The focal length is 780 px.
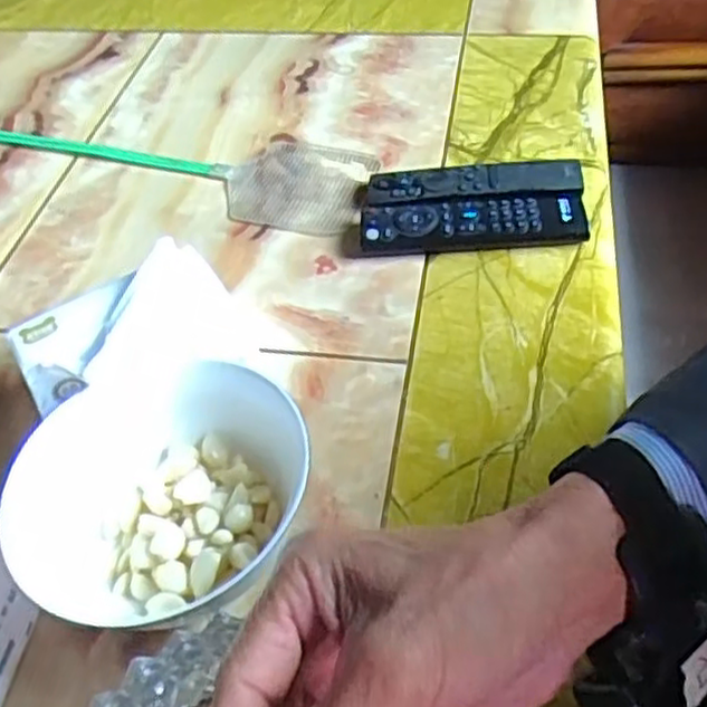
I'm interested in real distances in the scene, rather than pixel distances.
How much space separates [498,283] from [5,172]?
17.24 inches

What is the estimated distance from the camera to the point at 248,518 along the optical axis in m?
0.393

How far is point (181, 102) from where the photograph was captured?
730 millimetres

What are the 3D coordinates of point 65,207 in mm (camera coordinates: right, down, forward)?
(-232, -119, 641)

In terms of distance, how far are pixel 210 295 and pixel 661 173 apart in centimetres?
107.8

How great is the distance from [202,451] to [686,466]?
25.6cm

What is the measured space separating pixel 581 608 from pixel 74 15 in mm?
843

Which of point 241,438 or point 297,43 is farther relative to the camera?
point 297,43

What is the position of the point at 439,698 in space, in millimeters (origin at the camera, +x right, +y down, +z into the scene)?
(25, 98, 232)

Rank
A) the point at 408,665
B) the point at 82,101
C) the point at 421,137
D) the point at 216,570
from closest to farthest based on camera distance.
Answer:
1. the point at 408,665
2. the point at 216,570
3. the point at 421,137
4. the point at 82,101

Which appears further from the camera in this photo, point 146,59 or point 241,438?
point 146,59

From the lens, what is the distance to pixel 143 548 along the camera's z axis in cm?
39.1

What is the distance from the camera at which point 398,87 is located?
2.350 ft

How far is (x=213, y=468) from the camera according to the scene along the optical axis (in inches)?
17.00

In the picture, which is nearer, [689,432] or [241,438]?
[689,432]

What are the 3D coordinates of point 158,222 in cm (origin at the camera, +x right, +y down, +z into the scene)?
(-15.2, -10.3, 61.6)

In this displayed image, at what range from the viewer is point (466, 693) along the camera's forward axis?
0.776 feet

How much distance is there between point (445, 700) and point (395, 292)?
33.9cm

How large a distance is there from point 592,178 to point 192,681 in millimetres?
449

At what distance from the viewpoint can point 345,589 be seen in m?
0.259

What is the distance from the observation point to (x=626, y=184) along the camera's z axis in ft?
4.395

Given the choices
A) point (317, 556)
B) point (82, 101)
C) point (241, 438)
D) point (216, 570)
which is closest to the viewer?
point (317, 556)

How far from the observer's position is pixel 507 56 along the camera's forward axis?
0.734 metres
